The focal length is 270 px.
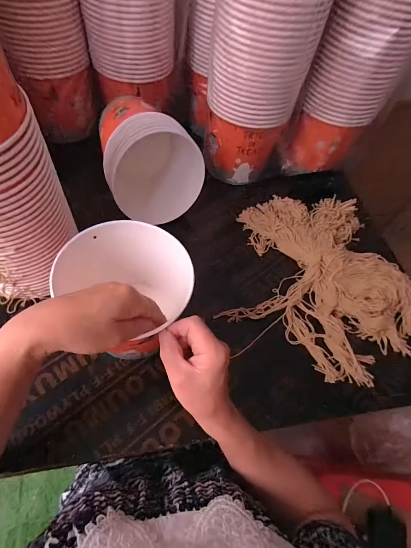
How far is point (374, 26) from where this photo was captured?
0.486 metres

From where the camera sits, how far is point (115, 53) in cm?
54.4

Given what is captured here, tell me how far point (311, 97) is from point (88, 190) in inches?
20.12

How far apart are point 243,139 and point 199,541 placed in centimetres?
61.0

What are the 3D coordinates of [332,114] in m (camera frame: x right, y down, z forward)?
(0.233, -0.287, 0.578)

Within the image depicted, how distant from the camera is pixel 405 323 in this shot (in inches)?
19.58

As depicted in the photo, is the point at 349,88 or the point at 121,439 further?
the point at 349,88

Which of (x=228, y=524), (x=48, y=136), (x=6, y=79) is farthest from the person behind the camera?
(x=48, y=136)

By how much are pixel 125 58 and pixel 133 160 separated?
0.626 feet

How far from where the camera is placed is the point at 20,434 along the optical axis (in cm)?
31.1

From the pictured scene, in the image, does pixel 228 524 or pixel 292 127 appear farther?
pixel 292 127

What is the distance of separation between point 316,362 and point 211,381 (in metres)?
0.237

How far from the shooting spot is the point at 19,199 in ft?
1.035

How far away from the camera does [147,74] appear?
58.4cm

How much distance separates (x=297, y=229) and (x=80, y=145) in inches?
20.16

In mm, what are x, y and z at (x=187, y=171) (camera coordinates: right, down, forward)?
(-36, -178, 524)

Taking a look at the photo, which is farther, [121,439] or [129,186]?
[129,186]

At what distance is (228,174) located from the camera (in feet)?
2.084

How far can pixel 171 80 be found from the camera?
649 mm

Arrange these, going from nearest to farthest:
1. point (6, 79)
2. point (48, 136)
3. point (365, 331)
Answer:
point (6, 79) < point (365, 331) < point (48, 136)

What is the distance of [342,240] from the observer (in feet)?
1.917

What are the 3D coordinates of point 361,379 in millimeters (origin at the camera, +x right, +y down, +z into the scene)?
(238, 167, 416)

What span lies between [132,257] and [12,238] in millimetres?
146
